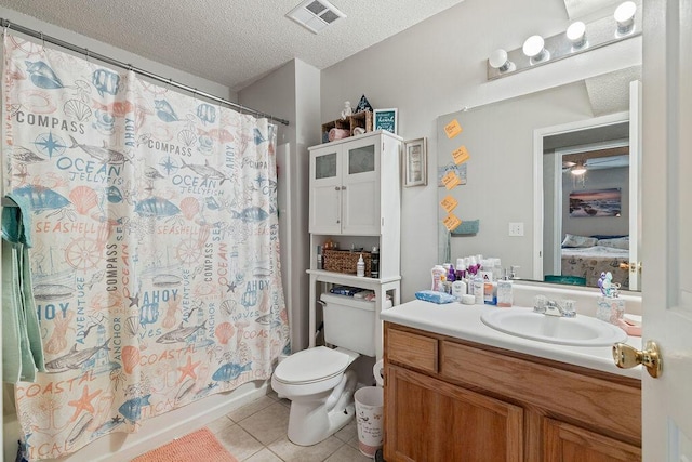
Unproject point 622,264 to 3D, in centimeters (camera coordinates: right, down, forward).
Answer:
(117, 14, 133)

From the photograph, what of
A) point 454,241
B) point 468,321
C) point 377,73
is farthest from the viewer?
point 377,73

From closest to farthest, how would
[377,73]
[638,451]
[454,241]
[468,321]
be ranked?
[638,451]
[468,321]
[454,241]
[377,73]

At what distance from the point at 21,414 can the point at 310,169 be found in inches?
76.9

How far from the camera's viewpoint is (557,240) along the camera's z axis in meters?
1.48

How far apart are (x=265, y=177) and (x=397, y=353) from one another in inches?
59.3

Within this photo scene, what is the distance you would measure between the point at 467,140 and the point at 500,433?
55.1 inches

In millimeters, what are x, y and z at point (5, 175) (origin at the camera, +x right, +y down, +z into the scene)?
(-1429, -232, 1312)

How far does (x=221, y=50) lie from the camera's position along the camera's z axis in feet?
7.33

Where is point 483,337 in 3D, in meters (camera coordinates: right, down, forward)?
(0.51, 0.39, 1.15)

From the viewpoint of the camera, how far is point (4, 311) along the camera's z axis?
1.19 metres

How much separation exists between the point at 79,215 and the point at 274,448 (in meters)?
1.56

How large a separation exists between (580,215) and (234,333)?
207cm

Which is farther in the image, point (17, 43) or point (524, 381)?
point (17, 43)

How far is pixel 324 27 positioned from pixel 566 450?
7.80 ft

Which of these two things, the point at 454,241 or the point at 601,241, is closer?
the point at 601,241

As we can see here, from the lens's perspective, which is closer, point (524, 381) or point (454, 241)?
point (524, 381)

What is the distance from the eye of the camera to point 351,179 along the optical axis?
208cm

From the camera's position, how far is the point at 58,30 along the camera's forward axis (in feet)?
6.41

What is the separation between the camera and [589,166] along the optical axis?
139 cm

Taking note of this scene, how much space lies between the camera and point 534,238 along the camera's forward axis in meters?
1.54

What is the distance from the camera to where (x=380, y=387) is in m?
1.85

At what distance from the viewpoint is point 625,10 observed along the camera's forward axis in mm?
1288
